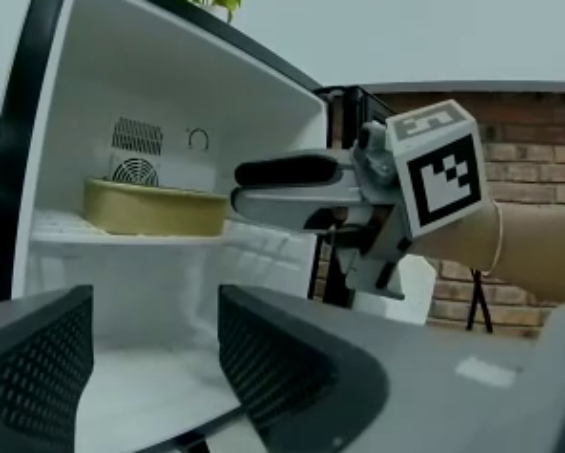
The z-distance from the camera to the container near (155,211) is 10.0 inches.
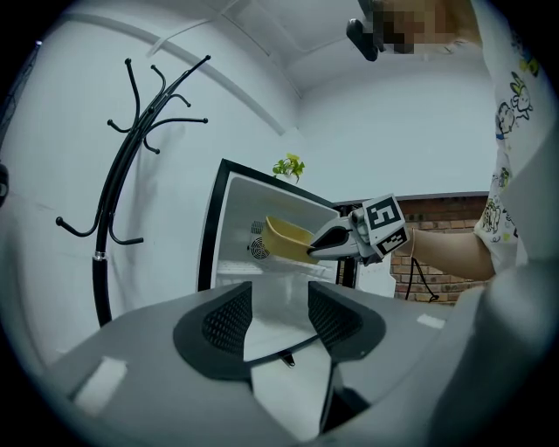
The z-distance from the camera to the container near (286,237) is 9.7 inches.
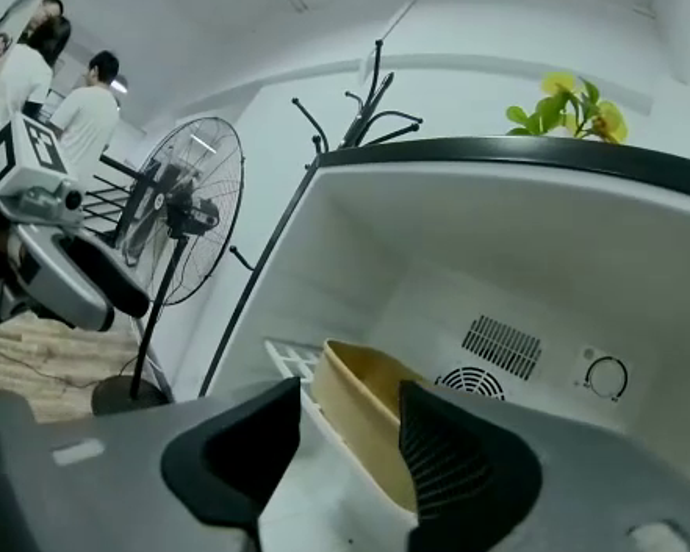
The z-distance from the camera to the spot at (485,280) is 10.0 inches.
